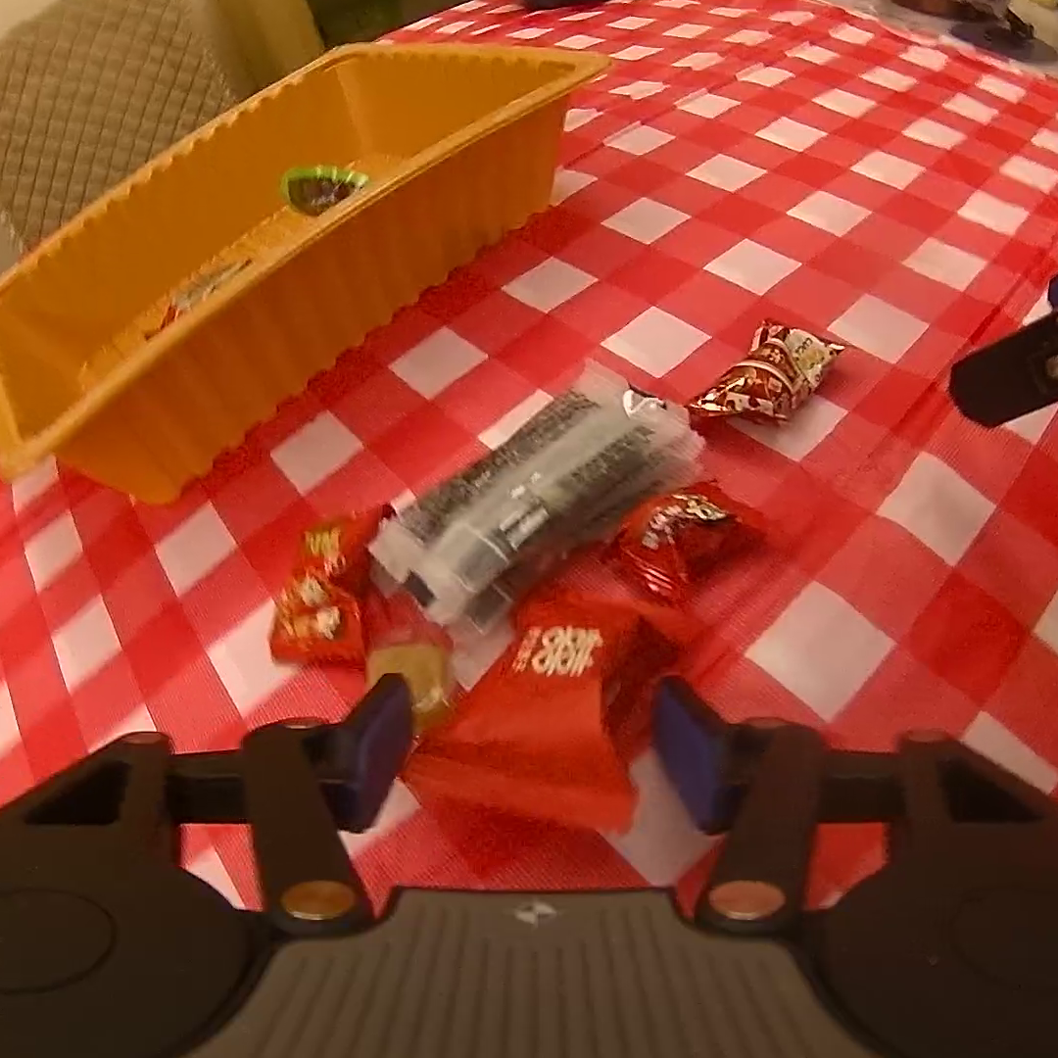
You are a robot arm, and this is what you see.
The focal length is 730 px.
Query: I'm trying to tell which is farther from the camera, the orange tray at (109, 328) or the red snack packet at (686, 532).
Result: Farther: the orange tray
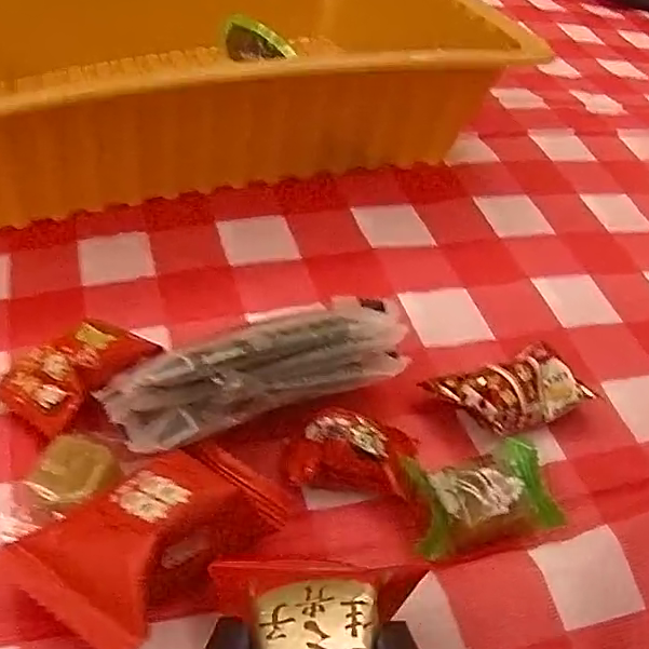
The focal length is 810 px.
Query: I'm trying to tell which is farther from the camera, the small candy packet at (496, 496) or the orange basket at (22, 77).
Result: Farther: the orange basket
